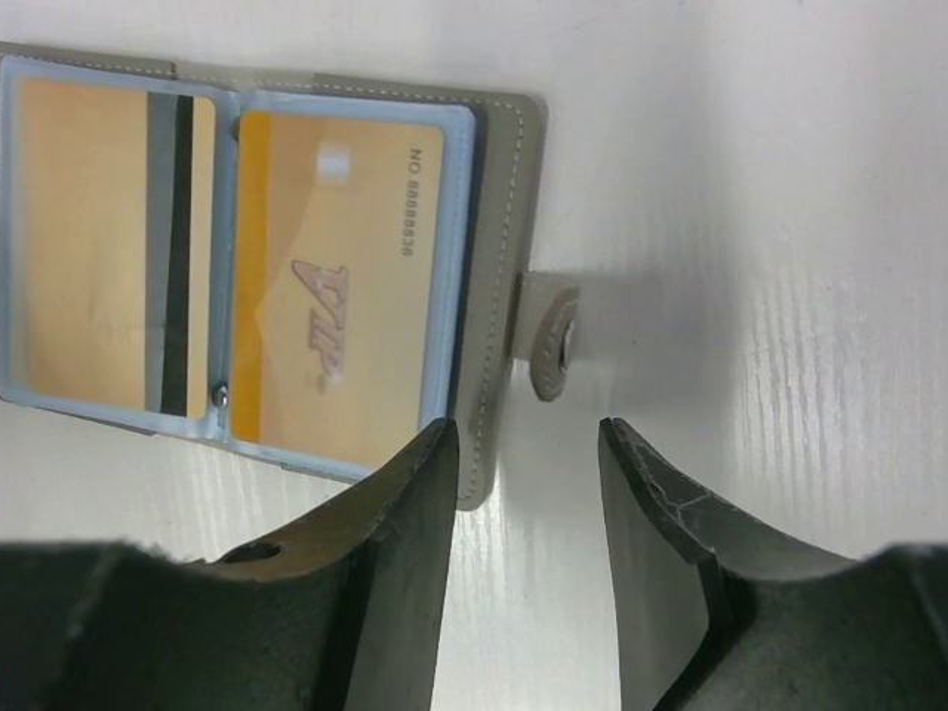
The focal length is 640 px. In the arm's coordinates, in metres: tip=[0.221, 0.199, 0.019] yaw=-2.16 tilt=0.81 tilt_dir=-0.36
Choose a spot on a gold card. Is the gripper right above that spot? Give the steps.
Gold card: pixel (338, 191)
Where the gripper would land: (538, 419)
Error right in the picture ≈ -0.047 m
Error up in the picture ≈ 0.055 m
Picture right, in the arm's axes = (cos(yaw), sin(yaw)) = (cos(-2.16), sin(-2.16)) = (-0.556, -0.831)
Picture up, in the arm's axes = (-sin(yaw), cos(yaw)) = (0.831, -0.556)
Move = error right × picture right + error up × picture up = -0.047 × (-0.556, -0.831) + 0.055 × (0.831, -0.556) = (0.072, 0.008) m
Target = tip + move = (0.221, 0.199) + (0.072, 0.008) = (0.293, 0.207) m
Distance to move = √(0.072² + 0.008²) = 0.072 m
Lined up (within 0.02 m)? 0.072 ≥ 0.02, so no
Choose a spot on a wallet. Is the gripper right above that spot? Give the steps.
Wallet: pixel (262, 222)
Where the gripper would land: (538, 419)
Error right in the picture ≈ -0.069 m
Error up in the picture ≈ 0.049 m
Picture right, in the arm's axes = (cos(yaw), sin(yaw)) = (cos(-2.16), sin(-2.16)) = (-0.556, -0.831)
Picture up, in the arm's axes = (-sin(yaw), cos(yaw)) = (0.831, -0.556)
Move = error right × picture right + error up × picture up = -0.069 × (-0.556, -0.831) + 0.049 × (0.831, -0.556) = (0.079, 0.030) m
Target = tip + move = (0.221, 0.199) + (0.079, 0.030) = (0.300, 0.229) m
Distance to move = √(0.079² + 0.030²) = 0.085 m
Lined up (within 0.02 m)? 0.085 ≥ 0.02, so no
